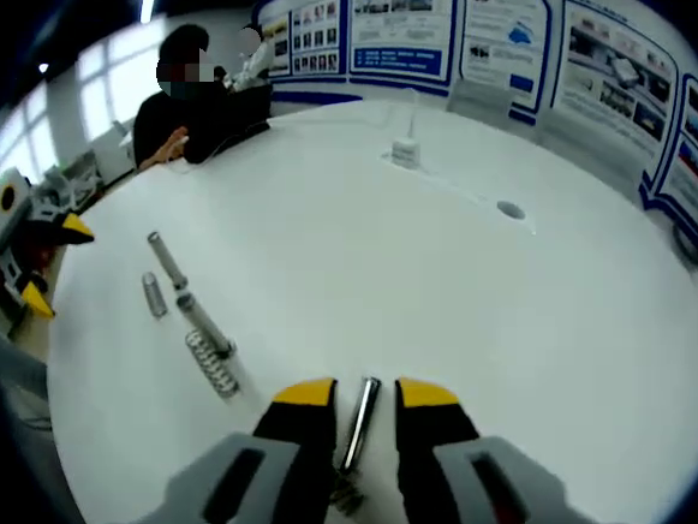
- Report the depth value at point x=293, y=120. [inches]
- 23.7 in
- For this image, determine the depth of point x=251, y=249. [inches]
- 8.9 in
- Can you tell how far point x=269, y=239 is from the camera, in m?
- 0.235 m
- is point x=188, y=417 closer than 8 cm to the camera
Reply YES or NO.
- NO
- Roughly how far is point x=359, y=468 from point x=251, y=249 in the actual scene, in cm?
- 19.8 cm
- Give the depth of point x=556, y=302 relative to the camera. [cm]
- 16.9 cm
